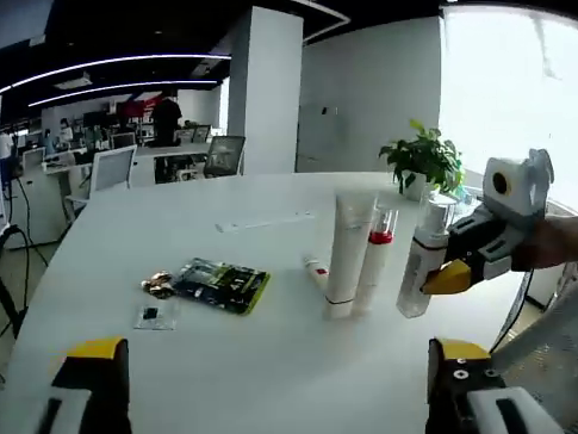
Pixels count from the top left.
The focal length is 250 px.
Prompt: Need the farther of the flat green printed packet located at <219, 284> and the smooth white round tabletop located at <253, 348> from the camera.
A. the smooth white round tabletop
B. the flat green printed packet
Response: B

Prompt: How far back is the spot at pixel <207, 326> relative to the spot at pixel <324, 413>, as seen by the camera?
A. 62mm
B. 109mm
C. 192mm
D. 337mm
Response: B

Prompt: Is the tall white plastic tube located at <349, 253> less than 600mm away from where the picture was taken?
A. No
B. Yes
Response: B

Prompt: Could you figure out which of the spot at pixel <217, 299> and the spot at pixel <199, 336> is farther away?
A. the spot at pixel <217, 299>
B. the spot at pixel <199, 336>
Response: A

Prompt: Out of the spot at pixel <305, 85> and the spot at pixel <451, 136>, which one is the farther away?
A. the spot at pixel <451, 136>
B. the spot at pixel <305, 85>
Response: B

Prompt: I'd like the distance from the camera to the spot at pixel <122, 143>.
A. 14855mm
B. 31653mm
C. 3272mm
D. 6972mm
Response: C

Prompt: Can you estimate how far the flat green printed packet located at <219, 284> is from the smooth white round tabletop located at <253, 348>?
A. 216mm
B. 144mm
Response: B

